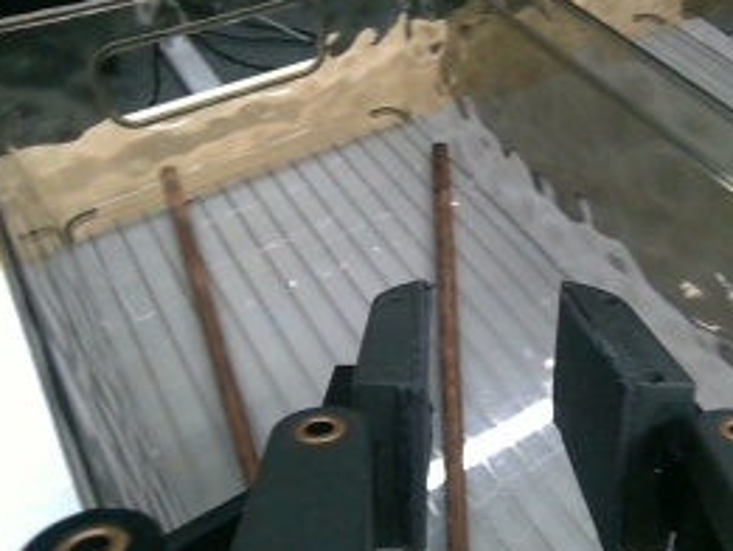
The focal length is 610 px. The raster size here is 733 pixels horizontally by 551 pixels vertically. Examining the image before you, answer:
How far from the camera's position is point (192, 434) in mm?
188

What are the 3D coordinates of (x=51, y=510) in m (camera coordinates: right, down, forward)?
(-0.087, 0.066, 0.180)

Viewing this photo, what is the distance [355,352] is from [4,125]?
13.4cm

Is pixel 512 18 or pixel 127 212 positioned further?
pixel 127 212

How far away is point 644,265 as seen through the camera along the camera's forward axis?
0.593 feet

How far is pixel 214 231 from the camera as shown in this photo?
0.240m

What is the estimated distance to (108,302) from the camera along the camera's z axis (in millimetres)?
221

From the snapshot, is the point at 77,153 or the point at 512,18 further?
the point at 77,153

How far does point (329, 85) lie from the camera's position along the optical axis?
0.857 ft

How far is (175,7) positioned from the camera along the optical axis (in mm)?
214

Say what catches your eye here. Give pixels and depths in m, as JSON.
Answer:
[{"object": "thin brown chopstick", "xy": [445, 240], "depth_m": 0.228}]

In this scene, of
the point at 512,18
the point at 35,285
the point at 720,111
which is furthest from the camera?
the point at 512,18

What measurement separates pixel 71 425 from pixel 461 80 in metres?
0.183

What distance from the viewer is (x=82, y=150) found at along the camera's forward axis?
23.1cm

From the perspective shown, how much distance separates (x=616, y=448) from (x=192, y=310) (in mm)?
169

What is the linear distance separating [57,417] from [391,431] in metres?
0.066

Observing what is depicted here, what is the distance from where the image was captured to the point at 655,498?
0.074 metres

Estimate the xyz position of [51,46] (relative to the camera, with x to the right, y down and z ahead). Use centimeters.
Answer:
(-9.8, -7.2, 20.7)
